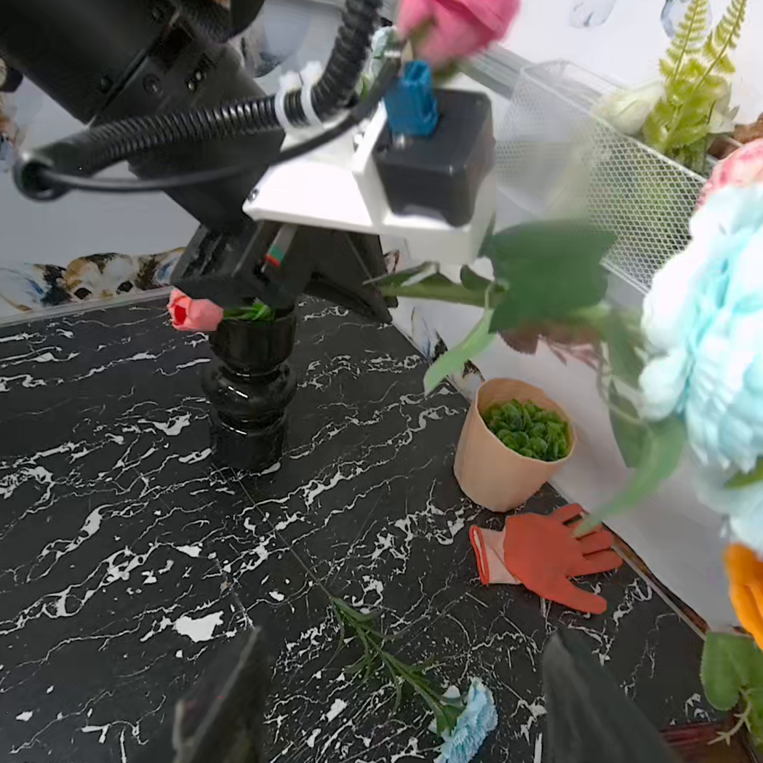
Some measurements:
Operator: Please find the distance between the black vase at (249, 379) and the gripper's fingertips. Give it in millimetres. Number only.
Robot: 418
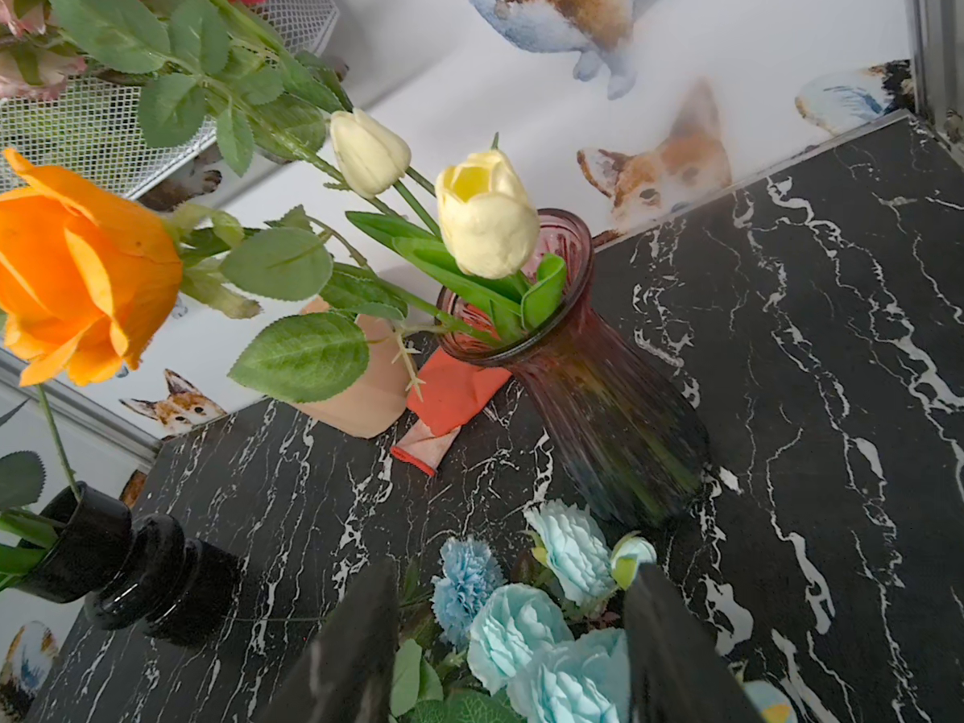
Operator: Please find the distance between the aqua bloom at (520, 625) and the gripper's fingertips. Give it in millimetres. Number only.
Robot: 272
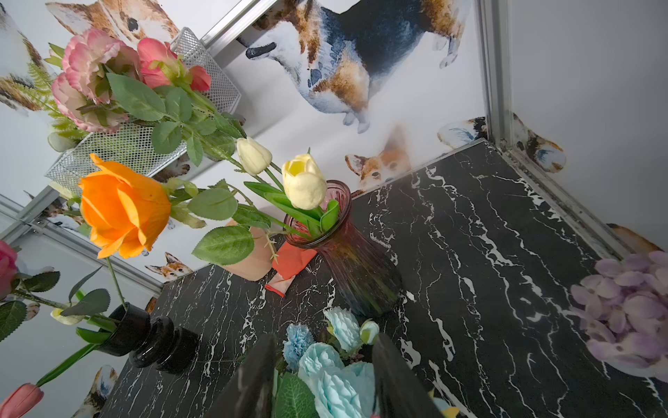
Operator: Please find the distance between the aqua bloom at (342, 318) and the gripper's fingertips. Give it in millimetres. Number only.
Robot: 282
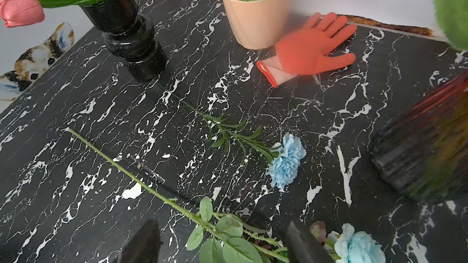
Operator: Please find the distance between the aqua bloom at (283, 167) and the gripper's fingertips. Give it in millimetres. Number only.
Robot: 212
